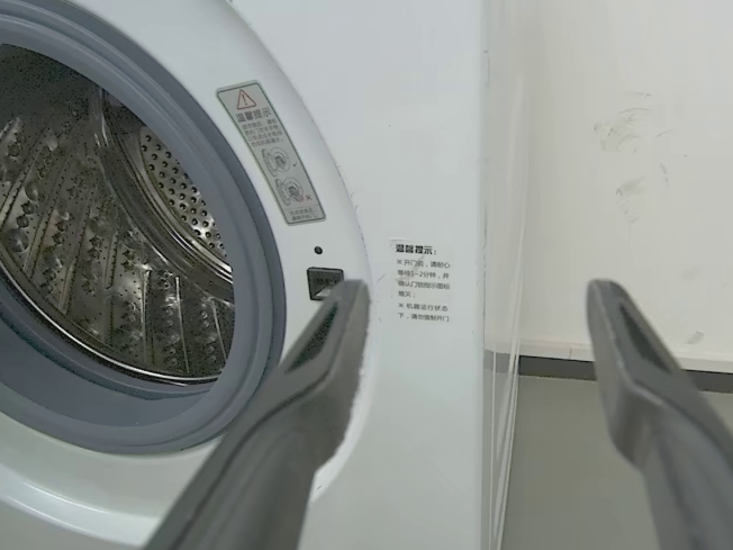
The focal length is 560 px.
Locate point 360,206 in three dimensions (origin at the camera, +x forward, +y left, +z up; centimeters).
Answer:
(30.4, 0.3, 3.7)

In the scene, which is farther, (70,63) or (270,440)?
(70,63)

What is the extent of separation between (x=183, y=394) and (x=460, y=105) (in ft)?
1.28

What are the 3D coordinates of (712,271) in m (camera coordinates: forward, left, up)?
(0.830, -0.567, 0.005)

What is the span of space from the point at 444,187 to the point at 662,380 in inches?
8.38

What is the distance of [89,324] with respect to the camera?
0.62m

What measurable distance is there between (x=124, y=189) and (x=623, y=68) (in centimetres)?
69.9

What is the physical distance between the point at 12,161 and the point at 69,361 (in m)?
0.20

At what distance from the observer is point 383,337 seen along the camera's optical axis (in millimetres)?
338

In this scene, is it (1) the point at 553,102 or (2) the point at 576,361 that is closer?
(1) the point at 553,102

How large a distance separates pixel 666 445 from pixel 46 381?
561mm

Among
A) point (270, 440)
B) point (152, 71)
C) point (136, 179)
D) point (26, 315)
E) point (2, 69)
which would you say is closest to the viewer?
point (270, 440)

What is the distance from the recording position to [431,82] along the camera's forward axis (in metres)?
0.26

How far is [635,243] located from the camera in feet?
2.82

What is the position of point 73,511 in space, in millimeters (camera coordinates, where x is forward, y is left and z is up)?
(539, 256, -209)

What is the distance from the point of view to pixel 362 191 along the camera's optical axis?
300mm

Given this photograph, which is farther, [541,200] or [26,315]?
[541,200]

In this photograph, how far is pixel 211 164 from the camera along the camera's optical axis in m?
0.34

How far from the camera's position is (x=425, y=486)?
15.10 inches

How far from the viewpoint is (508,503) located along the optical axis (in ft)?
2.54

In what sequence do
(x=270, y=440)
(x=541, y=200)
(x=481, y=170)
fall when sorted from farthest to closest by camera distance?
(x=541, y=200), (x=481, y=170), (x=270, y=440)

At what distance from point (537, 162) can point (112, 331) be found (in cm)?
63.2

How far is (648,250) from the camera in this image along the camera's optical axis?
85.7 cm
